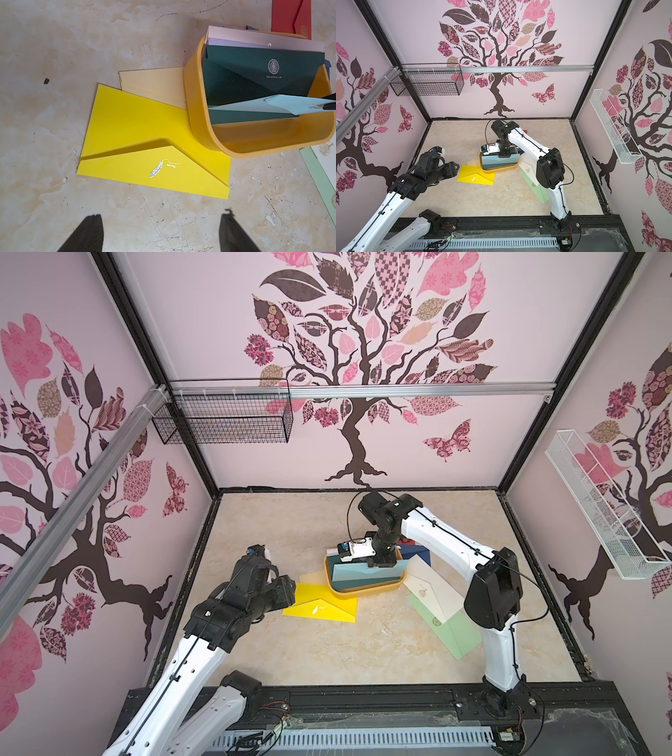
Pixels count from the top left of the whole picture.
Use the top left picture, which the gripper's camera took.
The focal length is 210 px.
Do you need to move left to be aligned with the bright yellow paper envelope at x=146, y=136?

Yes

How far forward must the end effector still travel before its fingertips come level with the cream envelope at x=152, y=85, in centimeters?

23.6

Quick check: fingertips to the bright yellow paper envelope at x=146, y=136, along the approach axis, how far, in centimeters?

18.9

